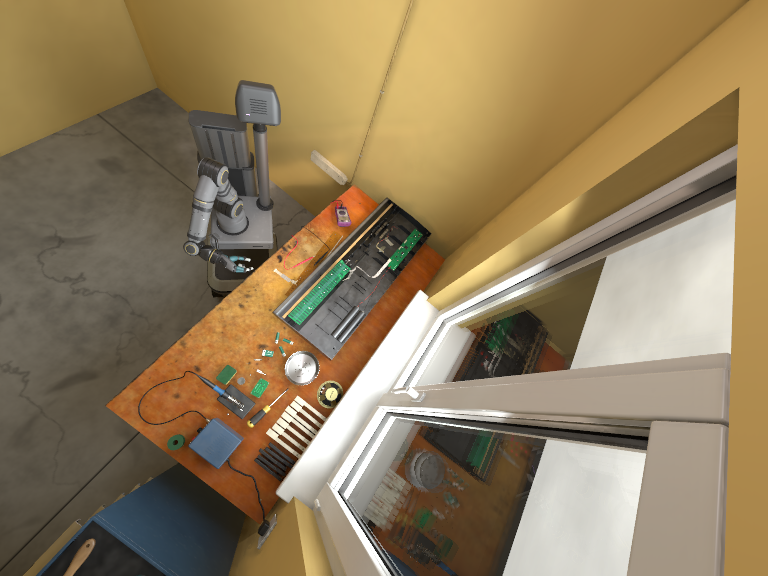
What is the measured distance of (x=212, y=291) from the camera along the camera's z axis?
2.00 meters

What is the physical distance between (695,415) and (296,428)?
1299mm

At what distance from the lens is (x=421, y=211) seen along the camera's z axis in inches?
70.16

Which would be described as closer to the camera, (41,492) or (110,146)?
(41,492)

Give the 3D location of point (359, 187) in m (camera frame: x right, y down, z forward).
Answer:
(-0.158, -0.649, 1.942)

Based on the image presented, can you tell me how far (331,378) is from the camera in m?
1.40

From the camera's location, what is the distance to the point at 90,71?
2.04m

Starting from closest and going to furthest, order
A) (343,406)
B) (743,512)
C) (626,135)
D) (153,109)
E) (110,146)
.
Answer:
(743,512) → (626,135) → (343,406) → (110,146) → (153,109)

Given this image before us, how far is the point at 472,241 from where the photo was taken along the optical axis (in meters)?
1.58

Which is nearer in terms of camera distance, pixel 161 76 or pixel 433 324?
pixel 433 324

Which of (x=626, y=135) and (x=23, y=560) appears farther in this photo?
(x=23, y=560)

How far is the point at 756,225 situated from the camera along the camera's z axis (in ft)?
0.98

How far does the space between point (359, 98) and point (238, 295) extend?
1.11 m

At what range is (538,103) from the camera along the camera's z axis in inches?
42.18

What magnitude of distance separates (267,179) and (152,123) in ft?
5.72

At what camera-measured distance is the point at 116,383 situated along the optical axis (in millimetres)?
1749

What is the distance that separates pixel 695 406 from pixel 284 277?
1.45 meters

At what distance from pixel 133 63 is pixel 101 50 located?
21.8cm

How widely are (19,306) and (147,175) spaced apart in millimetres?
1108

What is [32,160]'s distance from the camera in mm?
2003

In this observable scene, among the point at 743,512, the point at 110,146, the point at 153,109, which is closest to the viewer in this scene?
the point at 743,512

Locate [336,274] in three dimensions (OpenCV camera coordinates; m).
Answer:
(-0.241, -0.068, 1.524)

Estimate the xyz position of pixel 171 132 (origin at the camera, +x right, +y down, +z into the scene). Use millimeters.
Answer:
(-1681, -1230, 2377)
